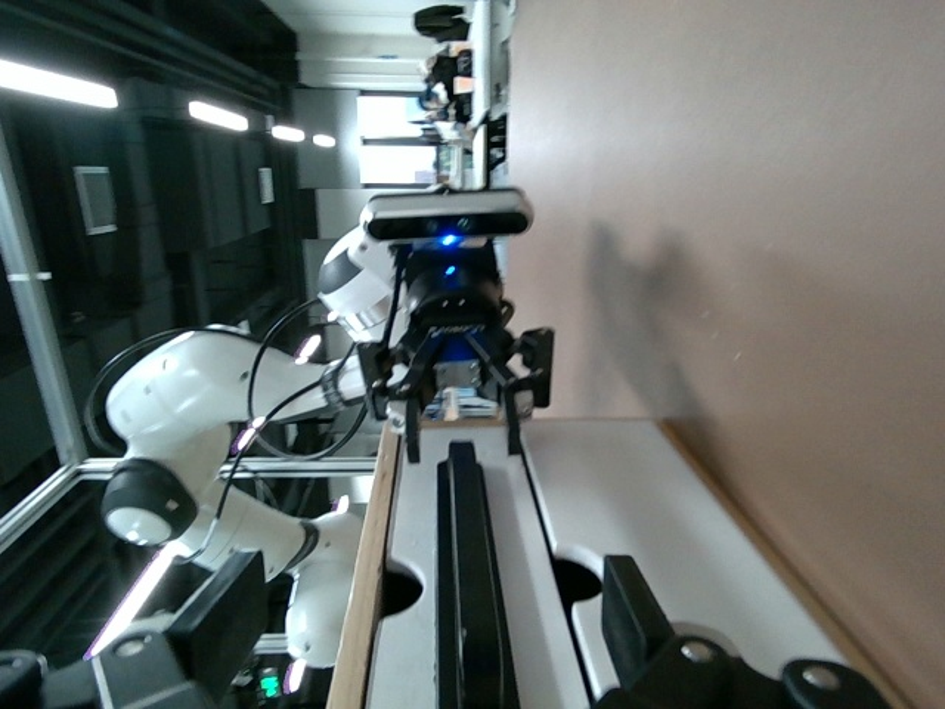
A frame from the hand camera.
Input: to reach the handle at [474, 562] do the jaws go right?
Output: yes
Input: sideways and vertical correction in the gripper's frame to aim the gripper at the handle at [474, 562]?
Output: The in-plane displacement from the gripper axis to the handle at [474, 562] amounts to 0.4 inches to the right and 0.9 inches down.
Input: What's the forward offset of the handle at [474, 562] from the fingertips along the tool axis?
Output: The handle at [474, 562] lies ahead of the gripper tips, along the gripper axis, by 1.9 inches.
